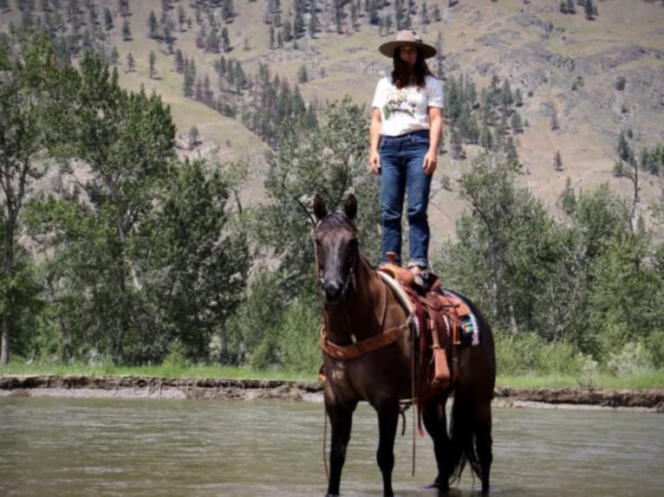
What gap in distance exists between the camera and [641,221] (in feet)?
218

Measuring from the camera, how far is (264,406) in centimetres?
2434

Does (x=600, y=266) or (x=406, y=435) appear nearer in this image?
(x=406, y=435)

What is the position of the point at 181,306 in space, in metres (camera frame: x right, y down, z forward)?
(-7.97, 3.05, 57.00)

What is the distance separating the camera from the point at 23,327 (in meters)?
65.4

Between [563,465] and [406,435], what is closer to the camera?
[563,465]

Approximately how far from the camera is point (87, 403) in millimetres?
23328

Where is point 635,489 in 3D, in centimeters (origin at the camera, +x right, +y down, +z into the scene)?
(266, 211, 941)

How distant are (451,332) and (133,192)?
45.0 m

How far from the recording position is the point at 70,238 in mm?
51125

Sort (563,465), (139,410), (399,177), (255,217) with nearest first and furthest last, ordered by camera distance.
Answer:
1. (399,177)
2. (563,465)
3. (139,410)
4. (255,217)

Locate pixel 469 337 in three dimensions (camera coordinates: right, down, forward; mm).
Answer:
(1242, 803, 9727)

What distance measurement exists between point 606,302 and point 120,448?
5332 cm

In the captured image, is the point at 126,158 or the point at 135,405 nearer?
the point at 135,405

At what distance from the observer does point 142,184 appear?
176ft

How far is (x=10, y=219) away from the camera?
5153 cm

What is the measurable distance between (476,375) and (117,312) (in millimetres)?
46123

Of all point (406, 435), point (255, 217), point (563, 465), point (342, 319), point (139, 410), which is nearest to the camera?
point (342, 319)

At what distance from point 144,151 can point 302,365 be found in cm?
1652

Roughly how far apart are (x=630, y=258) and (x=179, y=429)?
51.6 meters

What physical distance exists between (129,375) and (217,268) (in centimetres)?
2800

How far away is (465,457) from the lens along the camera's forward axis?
392 inches

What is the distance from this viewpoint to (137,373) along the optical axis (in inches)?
1375
